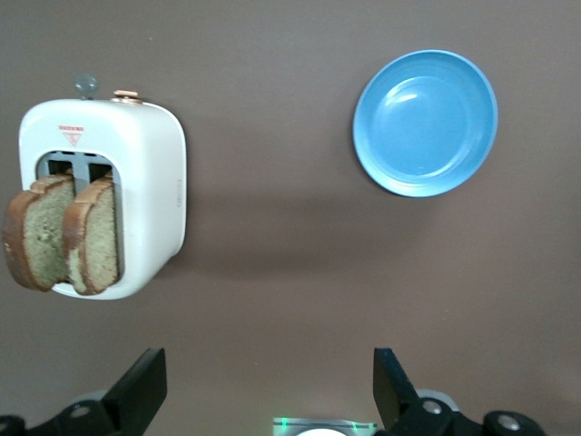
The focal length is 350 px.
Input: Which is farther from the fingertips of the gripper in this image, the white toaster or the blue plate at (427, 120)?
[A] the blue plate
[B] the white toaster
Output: [A] the blue plate
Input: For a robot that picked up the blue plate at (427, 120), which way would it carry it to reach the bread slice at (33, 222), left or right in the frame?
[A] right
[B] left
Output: [B] left
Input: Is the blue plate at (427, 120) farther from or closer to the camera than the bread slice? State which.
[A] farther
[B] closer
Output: [A] farther
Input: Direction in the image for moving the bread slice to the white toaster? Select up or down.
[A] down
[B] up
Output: [B] up
